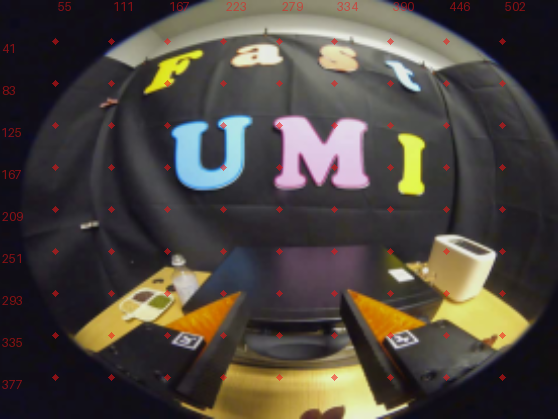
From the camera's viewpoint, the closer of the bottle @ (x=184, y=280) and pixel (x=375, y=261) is pixel (x=375, y=261).
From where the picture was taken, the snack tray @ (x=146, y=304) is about fourteen inches away.
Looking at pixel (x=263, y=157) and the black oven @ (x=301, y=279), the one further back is pixel (x=263, y=157).
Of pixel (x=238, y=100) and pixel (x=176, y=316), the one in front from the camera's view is pixel (x=176, y=316).
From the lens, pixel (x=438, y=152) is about twenty-five inches away.
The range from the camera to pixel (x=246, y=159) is twenty-six inches.
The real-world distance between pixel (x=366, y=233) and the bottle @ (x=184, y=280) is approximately twenty-five inches.
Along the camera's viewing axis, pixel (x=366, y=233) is twenty-six inches out.
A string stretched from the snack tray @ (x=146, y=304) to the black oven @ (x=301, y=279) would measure eighteen inches.
